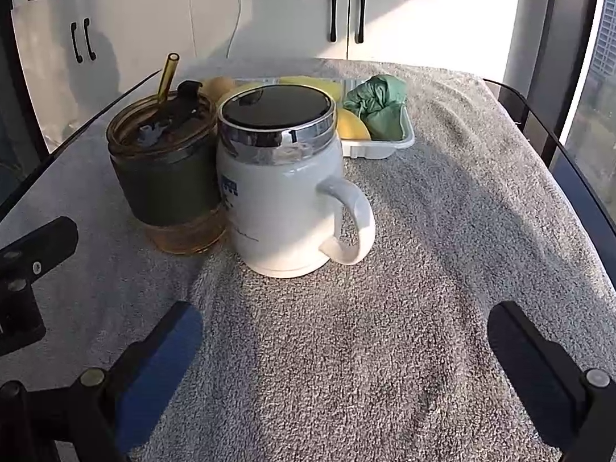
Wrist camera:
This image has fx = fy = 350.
From the image, estimate how long the white mug at pixel (286, 185) really is. Reply in plain English. -> Around 13.7 cm, longest side.
open gripper how much for the white mug at pixel (286, 185)? Reply in plain English. -> Something like 8.1 cm.
Between the grey towel at pixel (400, 379) and the white mug at pixel (286, 185), how far is it? Reply in plain English. -> approx 13.7 cm
checking depth order, the white tray at pixel (381, 148) or the grey towel at pixel (400, 379) nearer the camera? Reply in plain English. -> The grey towel is nearer the lens.
